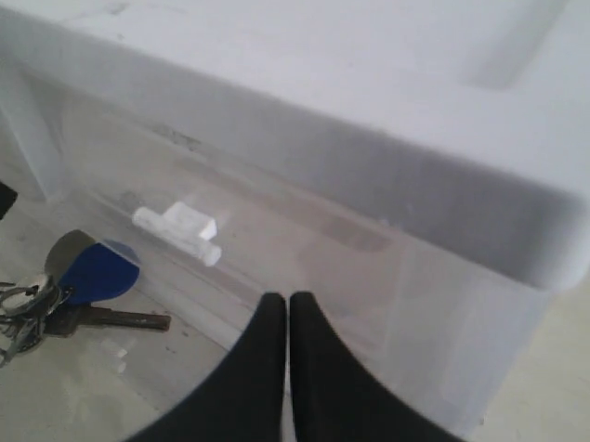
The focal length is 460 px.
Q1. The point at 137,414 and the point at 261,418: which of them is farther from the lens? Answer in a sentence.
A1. Of the point at 137,414 and the point at 261,418, the camera is farther from the point at 137,414.

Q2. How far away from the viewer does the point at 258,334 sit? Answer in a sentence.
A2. Relative to the camera, the point at 258,334 sits at a depth of 93mm.

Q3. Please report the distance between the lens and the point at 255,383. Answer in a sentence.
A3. The point at 255,383 has a depth from the camera of 76mm.

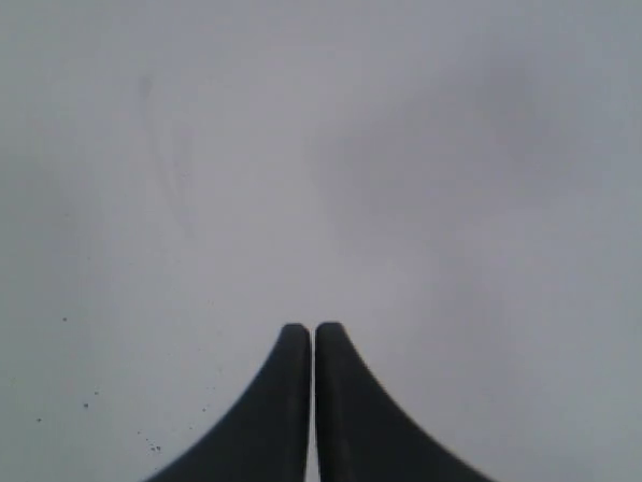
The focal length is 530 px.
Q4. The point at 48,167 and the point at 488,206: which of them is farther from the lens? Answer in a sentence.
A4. Of the point at 48,167 and the point at 488,206, the camera is farther from the point at 48,167.

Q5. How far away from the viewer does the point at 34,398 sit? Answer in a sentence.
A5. Relative to the camera, the point at 34,398 sits at a depth of 786mm.

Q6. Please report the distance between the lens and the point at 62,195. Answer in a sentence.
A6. The point at 62,195 has a depth from the camera of 779mm.

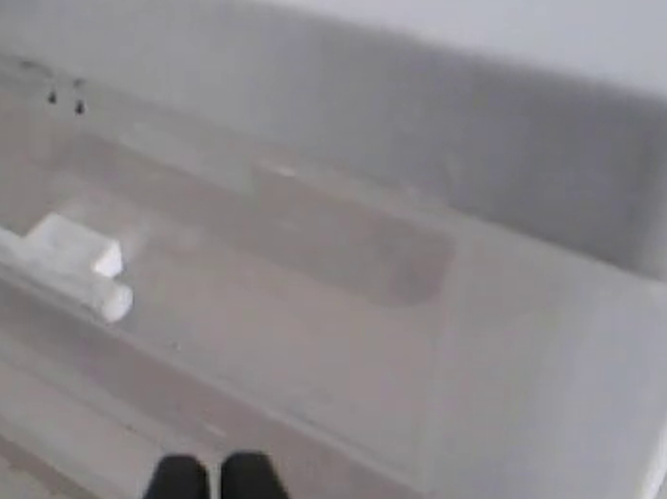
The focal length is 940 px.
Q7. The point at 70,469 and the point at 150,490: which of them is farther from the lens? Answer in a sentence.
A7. Of the point at 70,469 and the point at 150,490, the camera is farther from the point at 70,469.

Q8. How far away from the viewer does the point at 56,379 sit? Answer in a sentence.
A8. Relative to the camera, the point at 56,379 sits at a depth of 365mm.

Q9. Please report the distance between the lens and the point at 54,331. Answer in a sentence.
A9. The point at 54,331 has a depth from the camera of 382mm.

